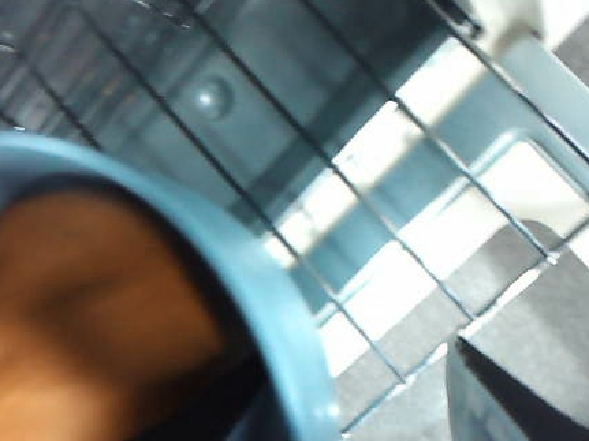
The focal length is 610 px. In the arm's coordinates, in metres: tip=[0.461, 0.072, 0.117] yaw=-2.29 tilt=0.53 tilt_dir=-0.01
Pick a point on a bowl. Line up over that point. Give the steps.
Bowl: pixel (275, 317)
Spot straight below the gripper: (373, 350)
Offset right in the image ~ -0.003 m
Offset up in the image ~ 0.012 m
Image right, in the arm's axes = (cos(yaw), sin(yaw)) = (cos(-2.29), sin(-2.29)) = (-0.659, -0.752)
Image up, in the arm's axes = (-sin(yaw), cos(yaw)) = (0.752, -0.659)
Move = offset right * image right + offset up * image up = -0.003 * (-0.659, -0.752) + 0.012 * (0.752, -0.659) = (0.011, -0.006) m
New position = tip + move = (0.461, 0.072) + (0.011, -0.006) = (0.472, 0.066) m
Distance to move = sqrt(0.011**2 + (-0.006)**2) = 0.013 m
Lined up before the move (within 0.02 m)? 0.013 < 0.02, so yes
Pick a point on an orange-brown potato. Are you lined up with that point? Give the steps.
Orange-brown potato: pixel (64, 331)
Spot straight below the gripper: (373, 350)
Offset right in the image ~ -0.047 m
Offset up in the image ~ 0.007 m
Image right, in the arm's axes = (cos(yaw), sin(yaw)) = (cos(-2.29), sin(-2.29)) = (-0.659, -0.752)
Image up, in the arm's axes = (-sin(yaw), cos(yaw)) = (0.752, -0.659)
Move = offset right * image right + offset up * image up = -0.047 * (-0.659, -0.752) + 0.007 * (0.752, -0.659) = (0.036, 0.031) m
New position = tip + move = (0.461, 0.072) + (0.036, 0.031) = (0.497, 0.103) m
Distance to move = sqrt(0.036**2 + 0.031**2) = 0.048 m
Lined up (within 0.02 m)? 0.048 >= 0.02, so no
